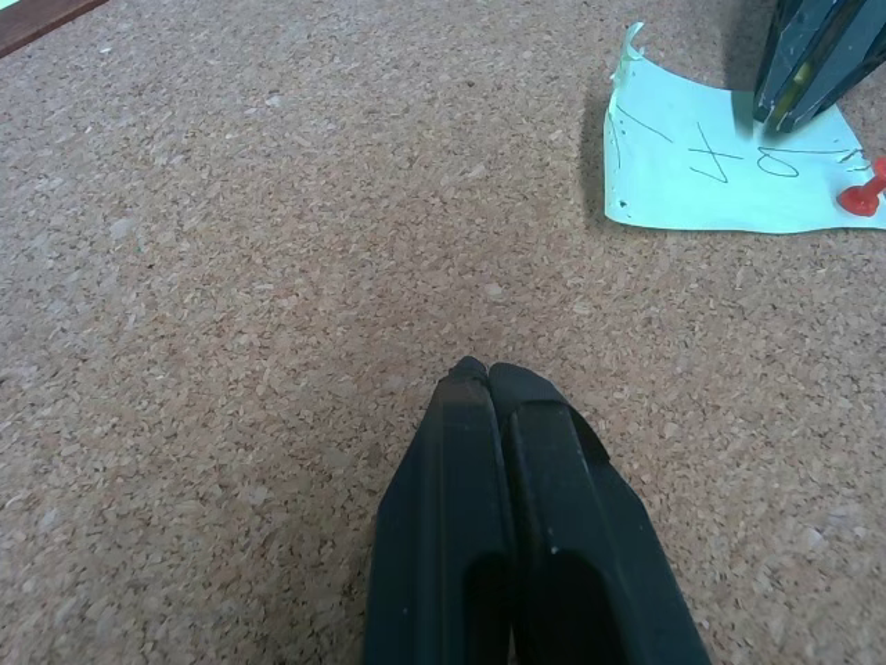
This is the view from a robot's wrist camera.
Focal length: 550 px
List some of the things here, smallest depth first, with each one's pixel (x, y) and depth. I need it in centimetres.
1. cork board: [247, 247], 12.4 cm
2. light green paper note: [680, 154], 14.1 cm

